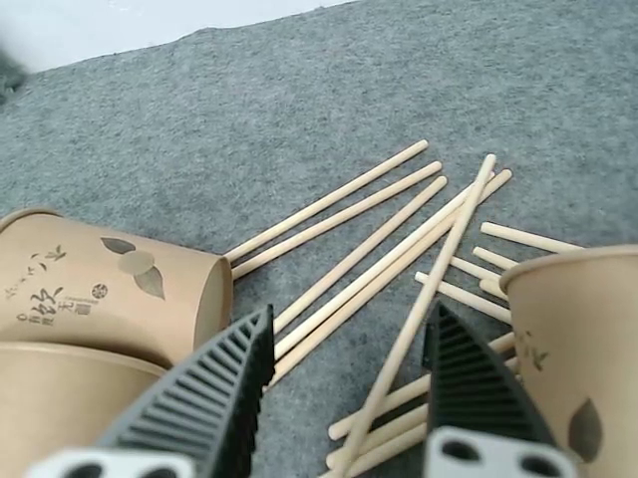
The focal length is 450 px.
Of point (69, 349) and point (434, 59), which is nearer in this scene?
point (69, 349)

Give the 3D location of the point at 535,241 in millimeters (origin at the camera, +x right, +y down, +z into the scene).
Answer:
(101, 0, 209)

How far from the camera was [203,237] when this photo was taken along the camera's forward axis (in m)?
0.25

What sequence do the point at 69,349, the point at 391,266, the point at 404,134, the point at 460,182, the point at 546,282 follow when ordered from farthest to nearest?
the point at 404,134, the point at 460,182, the point at 391,266, the point at 69,349, the point at 546,282

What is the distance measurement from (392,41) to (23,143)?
0.951ft

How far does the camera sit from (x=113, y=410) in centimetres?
14.8

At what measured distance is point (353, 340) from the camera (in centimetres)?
19.9

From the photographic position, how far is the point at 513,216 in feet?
0.73

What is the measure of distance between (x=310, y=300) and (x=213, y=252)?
6.6 cm

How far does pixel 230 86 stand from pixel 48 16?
0.18 m

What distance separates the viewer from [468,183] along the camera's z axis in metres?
0.24

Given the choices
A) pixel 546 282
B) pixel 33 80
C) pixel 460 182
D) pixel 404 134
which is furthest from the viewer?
pixel 33 80

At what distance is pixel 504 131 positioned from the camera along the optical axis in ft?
0.85

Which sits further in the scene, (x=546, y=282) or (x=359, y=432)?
(x=359, y=432)

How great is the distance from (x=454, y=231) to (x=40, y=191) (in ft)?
0.88

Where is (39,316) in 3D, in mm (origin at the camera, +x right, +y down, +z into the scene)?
(-102, 28, 165)

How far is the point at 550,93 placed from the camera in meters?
0.27

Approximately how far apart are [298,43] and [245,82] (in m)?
0.06

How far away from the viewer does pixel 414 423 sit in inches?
6.80

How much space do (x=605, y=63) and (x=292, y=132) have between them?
200mm

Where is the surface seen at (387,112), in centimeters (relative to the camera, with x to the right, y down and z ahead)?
(4.5, -8.3, 28.9)

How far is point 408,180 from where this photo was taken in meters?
0.24

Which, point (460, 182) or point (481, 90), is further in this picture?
point (481, 90)
